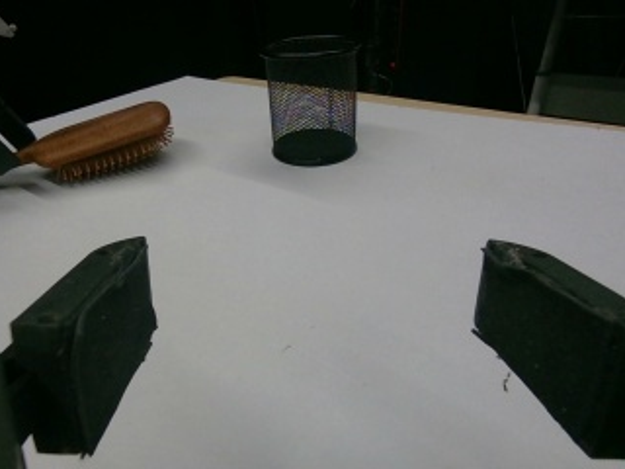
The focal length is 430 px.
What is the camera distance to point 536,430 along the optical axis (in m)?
0.174

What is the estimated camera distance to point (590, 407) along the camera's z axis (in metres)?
0.072

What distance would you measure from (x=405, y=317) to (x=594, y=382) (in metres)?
0.157

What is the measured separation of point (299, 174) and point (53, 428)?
0.326 m

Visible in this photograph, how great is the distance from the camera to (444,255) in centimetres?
27.2

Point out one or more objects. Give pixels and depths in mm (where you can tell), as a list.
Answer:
- mesh cup (313, 96)
- hairbrush (102, 133): 367 mm

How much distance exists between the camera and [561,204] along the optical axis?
31.9 centimetres

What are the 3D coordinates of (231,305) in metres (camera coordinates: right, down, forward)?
(-0.046, 0.040, 0.238)

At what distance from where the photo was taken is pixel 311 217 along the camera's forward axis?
315 mm

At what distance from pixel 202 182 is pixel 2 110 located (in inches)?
7.95

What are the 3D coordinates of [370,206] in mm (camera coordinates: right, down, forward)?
(43, -22, 326)

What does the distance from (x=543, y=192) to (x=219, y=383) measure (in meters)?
0.276

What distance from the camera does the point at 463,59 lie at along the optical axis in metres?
1.784

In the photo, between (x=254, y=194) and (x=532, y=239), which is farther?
(x=254, y=194)

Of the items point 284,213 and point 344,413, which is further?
point 284,213

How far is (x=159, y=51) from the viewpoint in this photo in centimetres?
150.8

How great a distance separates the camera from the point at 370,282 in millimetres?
252

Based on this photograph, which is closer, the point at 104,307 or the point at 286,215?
the point at 104,307
